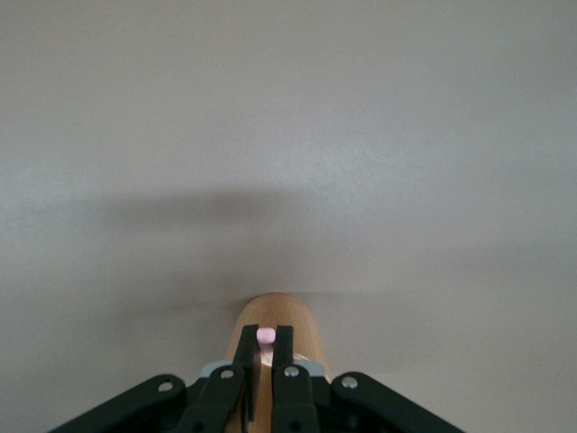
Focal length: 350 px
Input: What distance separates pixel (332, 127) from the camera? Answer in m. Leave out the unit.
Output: 0.342
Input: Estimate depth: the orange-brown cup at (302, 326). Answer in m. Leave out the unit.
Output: 0.298
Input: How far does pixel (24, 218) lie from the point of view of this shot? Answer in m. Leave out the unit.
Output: 0.338
